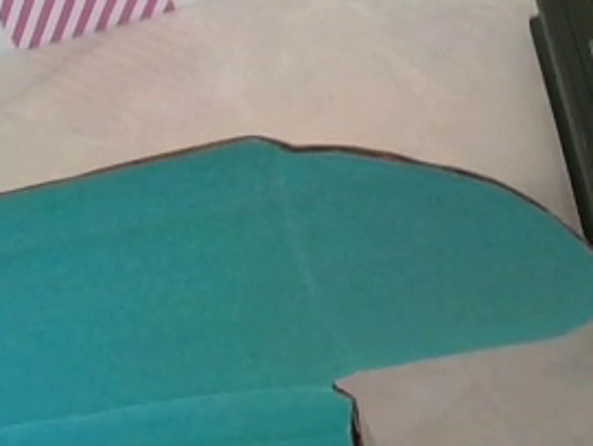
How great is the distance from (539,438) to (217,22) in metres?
0.27

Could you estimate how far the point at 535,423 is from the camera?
0.23 meters

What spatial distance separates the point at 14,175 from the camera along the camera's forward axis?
0.39 m

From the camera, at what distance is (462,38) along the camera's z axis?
14.01 inches

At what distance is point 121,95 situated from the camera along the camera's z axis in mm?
404

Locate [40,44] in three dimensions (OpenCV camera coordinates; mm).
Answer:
(-131, -92, 461)

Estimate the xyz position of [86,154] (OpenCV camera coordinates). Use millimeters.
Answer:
(-89, -29, 379)

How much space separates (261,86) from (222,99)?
0.02 m

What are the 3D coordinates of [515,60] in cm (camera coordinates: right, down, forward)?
(8.6, -6.4, 33.5)

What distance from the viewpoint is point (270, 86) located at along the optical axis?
374 mm

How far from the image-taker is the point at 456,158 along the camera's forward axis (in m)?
0.31

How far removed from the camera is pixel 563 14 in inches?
10.94

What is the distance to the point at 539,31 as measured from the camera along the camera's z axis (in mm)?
336

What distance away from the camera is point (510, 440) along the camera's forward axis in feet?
0.73

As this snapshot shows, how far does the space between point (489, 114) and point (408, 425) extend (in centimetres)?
13.3
